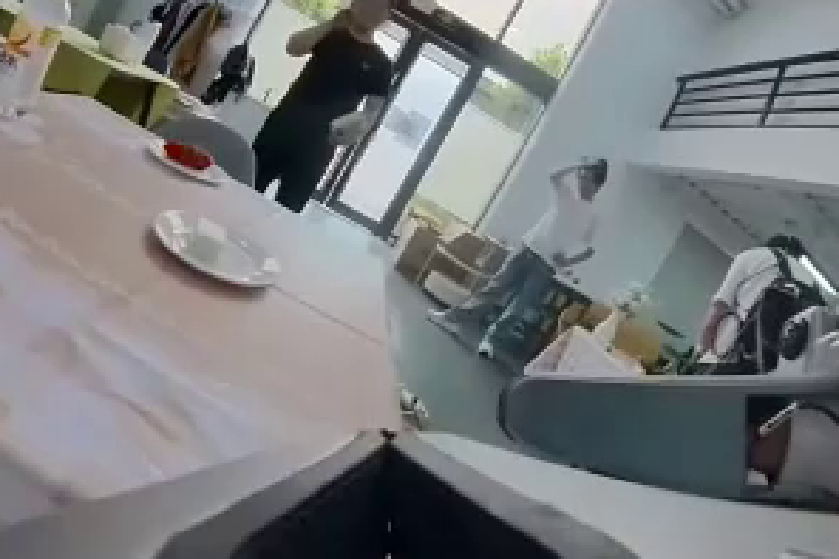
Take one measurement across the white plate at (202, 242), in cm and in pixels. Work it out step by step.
Real size ≈ 14.5 cm
Edge pixels: (158, 221), (274, 280)
Size in the image = √((274 - 158)² + (280 - 221)²) = 130 px
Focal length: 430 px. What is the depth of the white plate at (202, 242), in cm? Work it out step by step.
Depth = focal length · real size / size in the image = 430 · 14.5 / 130 = 48.0 cm
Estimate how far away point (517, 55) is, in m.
4.476
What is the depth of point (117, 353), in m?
0.238
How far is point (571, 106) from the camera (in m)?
4.463
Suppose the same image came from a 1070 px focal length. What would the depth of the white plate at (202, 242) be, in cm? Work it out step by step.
Depth = focal length · real size / size in the image = 1070 · 14.5 / 130 = 119.3 cm
